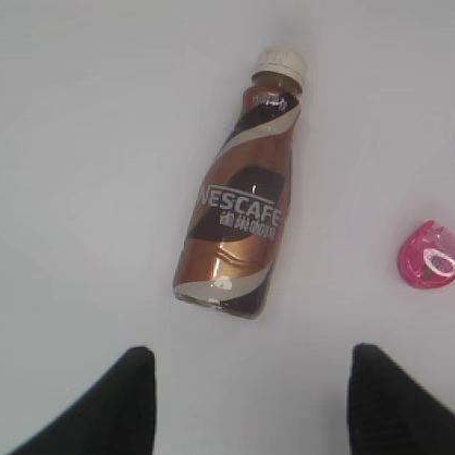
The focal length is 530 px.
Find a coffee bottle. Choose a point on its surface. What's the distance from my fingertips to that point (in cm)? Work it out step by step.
Where the fingertips would meet: pixel (250, 384), depth ≈ 12.0 cm
Coffee bottle: pixel (241, 218), depth ≈ 30.1 cm
Ahead = object depth - fingertip depth = 30.1 - 12.0 = 18.1 cm
Right of the fingertips ≈ -0.2 cm
Down from the fingertips ≈ -4.6 cm
Distance = √(ahead² + right² + down²) = √(18.1² + (-0.2)² + (-4.6)²) = 18.7 cm
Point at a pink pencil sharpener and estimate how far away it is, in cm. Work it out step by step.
Pixel: (433, 255)
Opposite edges: (408, 236), (453, 281)
Span in the image = √((453 - 408)² + (281 - 236)²) = 64 px
Real span ≈ 3.8 cm
Distance = focal length × real span / span in the image = 530 × 3.8 / 64 = 31.5 cm
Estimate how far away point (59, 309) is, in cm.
36.1
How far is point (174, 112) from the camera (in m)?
0.368
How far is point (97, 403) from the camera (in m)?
0.092
